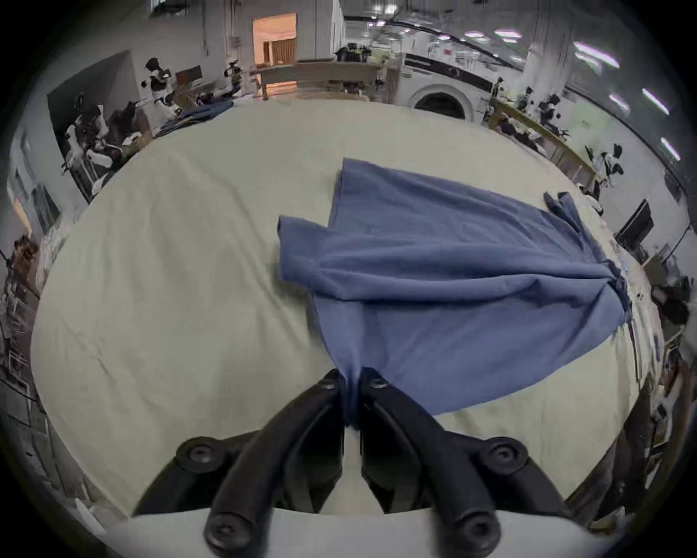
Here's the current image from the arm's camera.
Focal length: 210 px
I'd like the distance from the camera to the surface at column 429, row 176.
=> 24.0 centimeters
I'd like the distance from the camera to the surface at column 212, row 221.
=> 18.9 centimeters
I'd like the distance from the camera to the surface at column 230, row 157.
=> 27.1 centimeters
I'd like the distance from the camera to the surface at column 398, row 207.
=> 20.9 centimeters
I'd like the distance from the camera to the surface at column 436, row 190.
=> 22.1 centimeters
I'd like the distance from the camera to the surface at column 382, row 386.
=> 9.6 centimeters
